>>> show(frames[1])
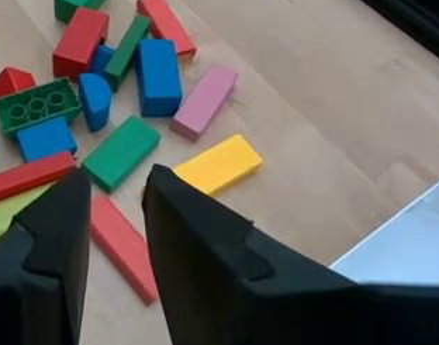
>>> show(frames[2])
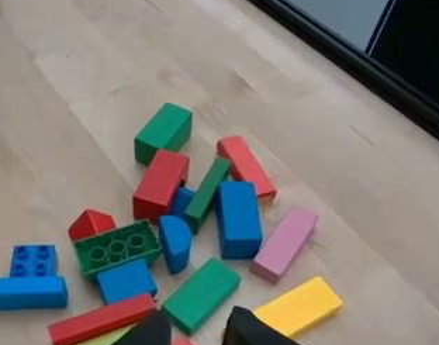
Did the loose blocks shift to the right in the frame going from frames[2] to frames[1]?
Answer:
No.
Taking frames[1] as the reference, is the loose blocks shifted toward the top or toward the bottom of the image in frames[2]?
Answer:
Toward the bottom.
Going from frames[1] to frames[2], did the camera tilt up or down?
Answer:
Up.
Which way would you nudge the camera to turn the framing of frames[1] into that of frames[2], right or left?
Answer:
Left.
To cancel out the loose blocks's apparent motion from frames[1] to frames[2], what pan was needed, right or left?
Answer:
Right.
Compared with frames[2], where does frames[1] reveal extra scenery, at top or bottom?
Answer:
Bottom.
